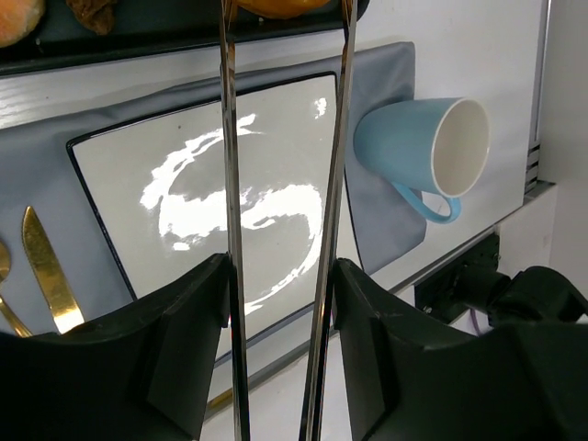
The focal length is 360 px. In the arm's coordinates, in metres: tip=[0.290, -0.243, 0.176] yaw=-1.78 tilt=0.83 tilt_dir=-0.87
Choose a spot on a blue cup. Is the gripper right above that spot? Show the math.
Blue cup: at (427, 146)
Spot straight below the gripper: (173, 202)
Error right in the image ≈ 0.174 m
Error up in the image ≈ 0.042 m
Image right, in the arm's axes = (cos(yaw), sin(yaw)) = (cos(-1.78), sin(-1.78)) = (-0.208, -0.978)
Image up, in the arm's axes = (-sin(yaw), cos(yaw)) = (0.978, -0.208)
Move = error right · image right + error up · image up = 0.174 · (-0.208, -0.978) + 0.042 · (0.978, -0.208) = (0.005, -0.179) m
Goal = tip + move = (0.290, -0.243) + (0.005, -0.179) = (0.295, -0.422) m
Distance to move = √(0.005² + (-0.179)²) = 0.179 m
Lined up (within 0.02 m)? 0.179 ≥ 0.02, so no
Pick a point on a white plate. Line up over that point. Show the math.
White plate: at (153, 174)
Spot straight below the gripper: (173, 202)
Error right in the image ≈ -0.013 m
Error up in the image ≈ 0.022 m
Image right, in the arm's axes = (cos(yaw), sin(yaw)) = (cos(-1.78), sin(-1.78)) = (-0.208, -0.978)
Image up, in the arm's axes = (-sin(yaw), cos(yaw)) = (0.978, -0.208)
Move = error right · image right + error up · image up = -0.013 · (-0.208, -0.978) + 0.022 · (0.978, -0.208) = (0.024, 0.008) m
Goal = tip + move = (0.290, -0.243) + (0.024, 0.008) = (0.314, -0.235) m
Distance to move = √(0.024² + 0.008²) = 0.025 m
Lined up to begin with (within 0.02 m)? 0.025 ≥ 0.02, so no
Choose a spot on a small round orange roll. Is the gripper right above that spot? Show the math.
Small round orange roll: at (21, 16)
Spot straight below the gripper: (173, 202)
Error right in the image ≈ -0.075 m
Error up in the image ≈ 0.110 m
Image right, in the arm's axes = (cos(yaw), sin(yaw)) = (cos(-1.78), sin(-1.78)) = (-0.208, -0.978)
Image up, in the arm's axes = (-sin(yaw), cos(yaw)) = (0.978, -0.208)
Move = error right · image right + error up · image up = -0.075 · (-0.208, -0.978) + 0.110 · (0.978, -0.208) = (0.123, 0.050) m
Goal = tip + move = (0.290, -0.243) + (0.123, 0.050) = (0.413, -0.193) m
Distance to move = √(0.123² + 0.050²) = 0.133 m
Lined up (within 0.02 m)? 0.133 ≥ 0.02, so no
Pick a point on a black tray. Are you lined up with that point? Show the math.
Black tray: at (152, 27)
Spot straight below the gripper: (173, 202)
Error right in the image ≈ -0.004 m
Error up in the image ≈ 0.120 m
Image right, in the arm's axes = (cos(yaw), sin(yaw)) = (cos(-1.78), sin(-1.78)) = (-0.208, -0.978)
Image up, in the arm's axes = (-sin(yaw), cos(yaw)) = (0.978, -0.208)
Move = error right · image right + error up · image up = -0.004 · (-0.208, -0.978) + 0.120 · (0.978, -0.208) = (0.118, -0.021) m
Goal = tip + move = (0.290, -0.243) + (0.118, -0.021) = (0.408, -0.264) m
Distance to move = √(0.118² + (-0.021)²) = 0.120 m
Lined up (within 0.02 m)? 0.120 ≥ 0.02, so no
